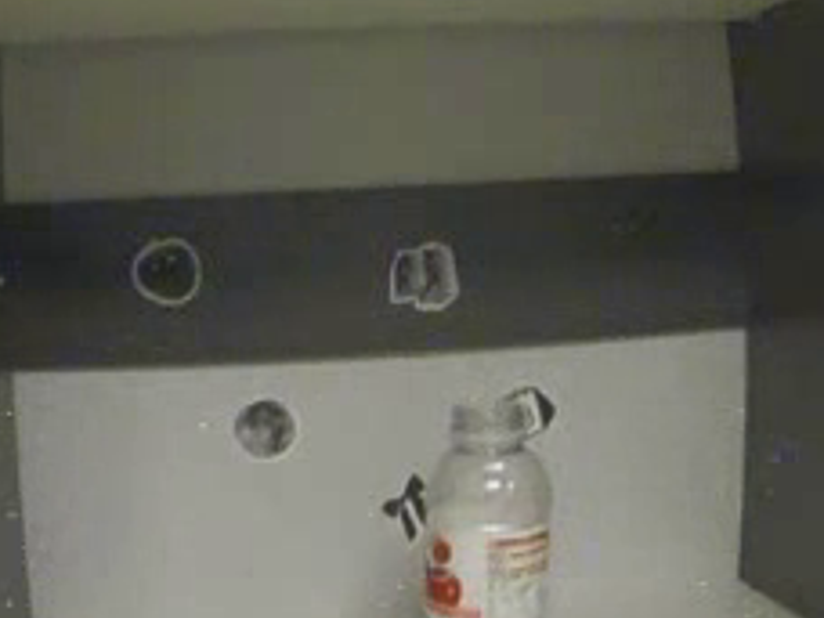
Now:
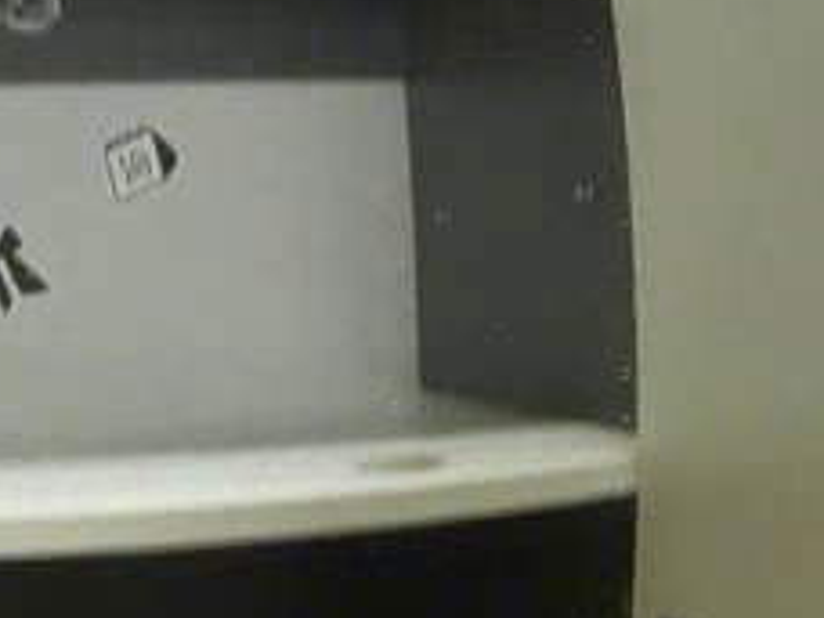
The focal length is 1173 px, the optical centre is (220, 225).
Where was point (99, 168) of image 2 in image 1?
[490, 423]
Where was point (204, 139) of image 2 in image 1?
[578, 393]
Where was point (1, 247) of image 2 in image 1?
[409, 495]
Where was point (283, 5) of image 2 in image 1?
[646, 269]
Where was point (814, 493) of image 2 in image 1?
out of view
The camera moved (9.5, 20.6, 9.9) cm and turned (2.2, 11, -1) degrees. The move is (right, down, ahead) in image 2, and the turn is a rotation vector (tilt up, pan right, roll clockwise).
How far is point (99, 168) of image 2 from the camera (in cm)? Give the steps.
In image 1: (490, 423)
Lens distortion: too large to triangulate
Depth by eye: about 62.9 cm
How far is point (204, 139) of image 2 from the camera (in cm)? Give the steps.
In image 1: (578, 393)
Lens distortion: too large to triangulate
Depth by eye: about 64.2 cm
